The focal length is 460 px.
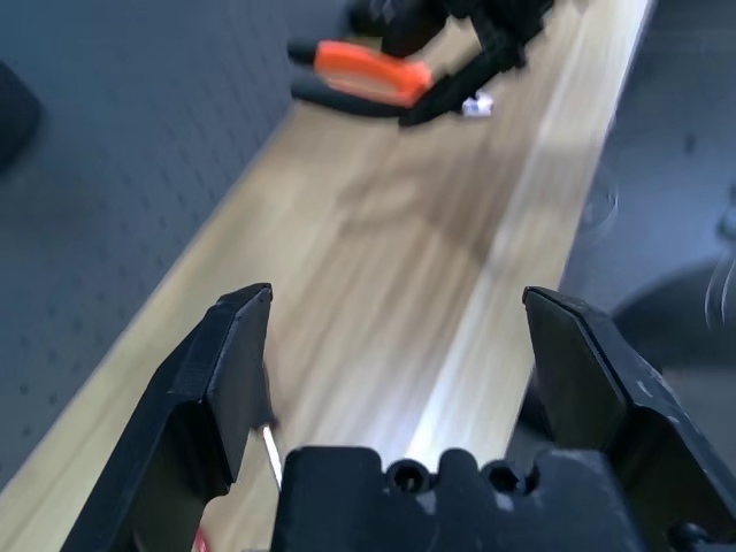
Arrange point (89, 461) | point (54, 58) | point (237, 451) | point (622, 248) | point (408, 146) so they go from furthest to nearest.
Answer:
point (622, 248) → point (408, 146) → point (89, 461) → point (54, 58) → point (237, 451)

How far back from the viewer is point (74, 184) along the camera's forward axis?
0.285m

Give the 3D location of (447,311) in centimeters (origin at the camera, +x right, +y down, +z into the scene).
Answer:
(5.8, 2.5, 32.0)

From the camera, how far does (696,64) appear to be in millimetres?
1258

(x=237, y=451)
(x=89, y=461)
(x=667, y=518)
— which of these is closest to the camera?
(x=667, y=518)

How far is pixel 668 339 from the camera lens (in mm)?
388

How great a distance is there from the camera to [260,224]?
1.282 feet

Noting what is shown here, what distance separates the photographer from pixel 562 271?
12.71 inches

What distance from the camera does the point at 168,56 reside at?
31.6 cm

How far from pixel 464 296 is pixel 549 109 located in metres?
0.208

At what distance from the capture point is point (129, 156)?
1.025 ft

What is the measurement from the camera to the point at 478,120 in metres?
0.415

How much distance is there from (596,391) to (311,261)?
0.290 metres

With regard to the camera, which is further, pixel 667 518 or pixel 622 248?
pixel 622 248

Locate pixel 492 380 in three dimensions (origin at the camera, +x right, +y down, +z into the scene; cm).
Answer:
(8.2, 6.7, 28.9)

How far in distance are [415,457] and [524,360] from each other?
9.3cm

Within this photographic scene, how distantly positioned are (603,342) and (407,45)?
0.905 feet

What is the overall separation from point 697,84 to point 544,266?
1286mm

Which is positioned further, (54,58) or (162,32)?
(162,32)

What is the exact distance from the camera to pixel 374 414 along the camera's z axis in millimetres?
291

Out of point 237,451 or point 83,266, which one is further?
point 83,266

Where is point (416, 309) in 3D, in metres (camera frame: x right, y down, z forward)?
(0.037, 0.025, 0.324)

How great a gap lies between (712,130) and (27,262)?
4.672ft
